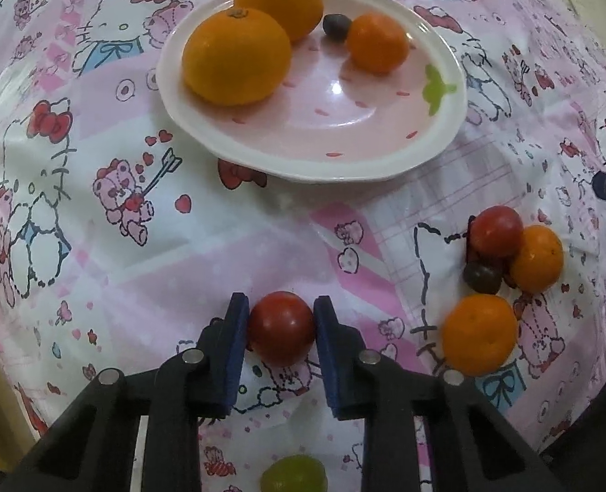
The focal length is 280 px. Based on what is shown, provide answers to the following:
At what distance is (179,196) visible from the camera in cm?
13.1

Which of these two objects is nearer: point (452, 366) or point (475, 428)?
point (475, 428)

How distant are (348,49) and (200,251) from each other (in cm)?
15.8

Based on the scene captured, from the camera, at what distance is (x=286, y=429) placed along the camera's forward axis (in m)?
0.120

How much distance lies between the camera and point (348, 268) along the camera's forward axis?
14.1 centimetres

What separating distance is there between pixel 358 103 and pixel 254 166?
90 millimetres

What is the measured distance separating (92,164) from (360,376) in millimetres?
165

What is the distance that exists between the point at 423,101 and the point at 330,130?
69 mm

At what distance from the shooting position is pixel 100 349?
0.346 feet

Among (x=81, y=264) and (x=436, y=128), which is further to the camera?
(x=436, y=128)

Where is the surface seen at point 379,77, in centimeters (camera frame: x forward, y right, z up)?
(16.5, 5.5, 11.5)

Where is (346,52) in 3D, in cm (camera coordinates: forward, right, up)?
(16.7, 3.4, 13.8)

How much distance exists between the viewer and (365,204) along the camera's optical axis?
146 mm

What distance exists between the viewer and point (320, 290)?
0.138 m

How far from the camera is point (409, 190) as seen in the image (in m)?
0.149

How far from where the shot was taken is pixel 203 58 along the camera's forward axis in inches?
4.42

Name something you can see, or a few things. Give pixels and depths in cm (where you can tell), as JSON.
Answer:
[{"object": "red tomato", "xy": [281, 328], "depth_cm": 10.7}, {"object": "green grape", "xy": [294, 480]}, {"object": "pink plate", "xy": [369, 157], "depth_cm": 13.7}, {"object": "patterned desk", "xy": [186, 258], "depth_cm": 12.8}]

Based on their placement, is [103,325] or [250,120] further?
[250,120]
